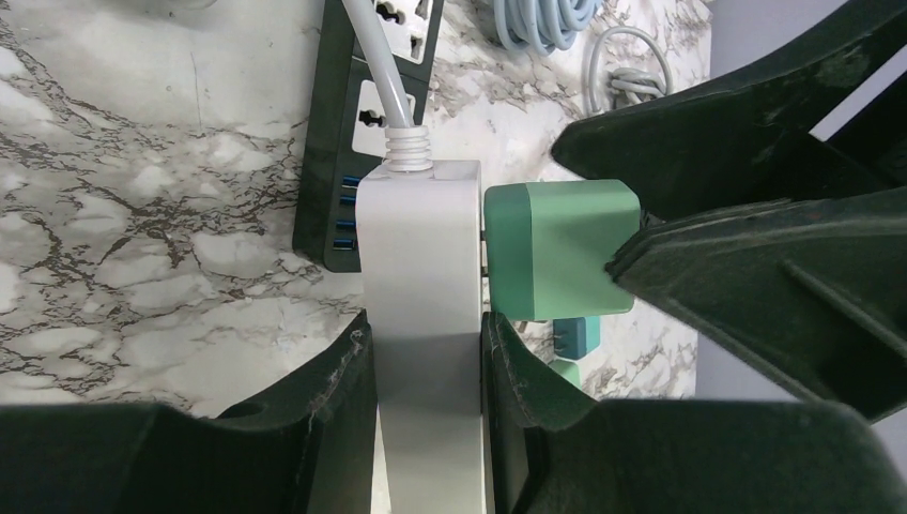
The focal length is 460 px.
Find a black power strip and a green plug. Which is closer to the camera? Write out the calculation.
Black power strip: at (335, 165), depth ≈ 21.9 cm
Green plug: at (558, 224), depth ≈ 13.7 cm
Compare the depths: 13.7 < 21.9
Closer to the camera: green plug
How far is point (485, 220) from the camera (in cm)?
14.1
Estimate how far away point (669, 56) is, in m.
0.601
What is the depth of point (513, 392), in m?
0.083
